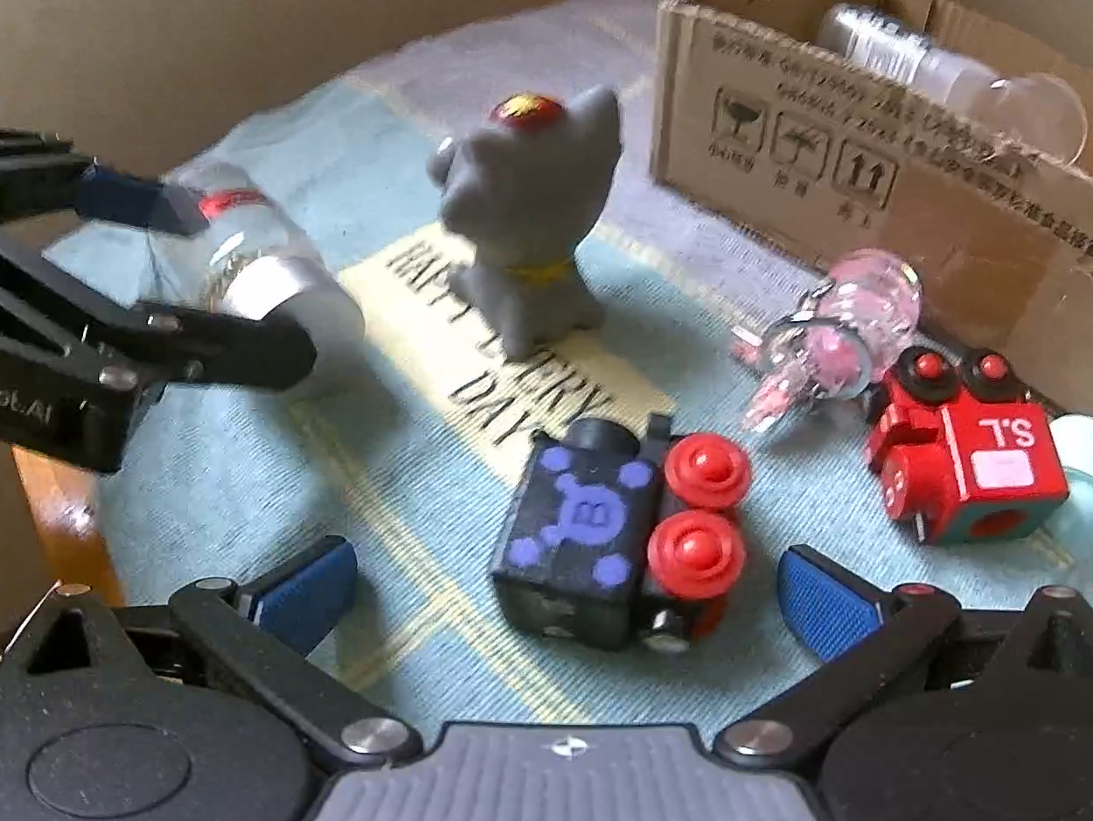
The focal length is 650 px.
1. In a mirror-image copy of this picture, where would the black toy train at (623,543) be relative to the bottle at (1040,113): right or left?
Right.
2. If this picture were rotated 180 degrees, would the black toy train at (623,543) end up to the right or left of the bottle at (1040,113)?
Right.
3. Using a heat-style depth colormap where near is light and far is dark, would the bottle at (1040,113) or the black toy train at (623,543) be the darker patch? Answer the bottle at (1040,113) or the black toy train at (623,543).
The bottle.
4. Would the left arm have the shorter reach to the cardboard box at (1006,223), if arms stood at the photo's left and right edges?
No.
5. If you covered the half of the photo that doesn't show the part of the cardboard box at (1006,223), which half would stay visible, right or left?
Right.
